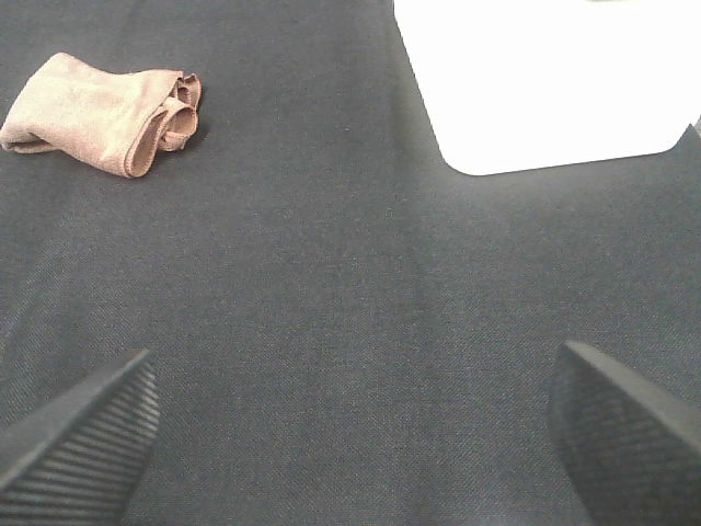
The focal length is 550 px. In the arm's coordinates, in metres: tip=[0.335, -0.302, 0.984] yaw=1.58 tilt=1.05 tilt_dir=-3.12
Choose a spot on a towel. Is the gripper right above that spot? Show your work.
Towel: at (111, 119)
Spot straight below the gripper: below the image
Gap right in the image: about -0.204 m
Gap up in the image: about 0.341 m
Image right, in the arm's axes = (cos(yaw), sin(yaw)) = (cos(1.58), sin(1.58)) = (-0.009, 1.000)
Image up, in the arm's axes = (-sin(yaw), cos(yaw)) = (-1.000, -0.009)
Move = gap right * image right + gap up * image up = -0.204 * (-0.009, 1.000) + 0.341 * (-1.000, -0.009) = (-0.339, -0.207) m
New position = tip + move = (0.335, -0.302) + (-0.339, -0.207) = (-0.004, -0.509) m
Length of the move = sqrt((-0.339)^2 + (-0.207)^2) = 0.397 m
Lined up (within 0.02 m)? 0.397 >= 0.02, so no
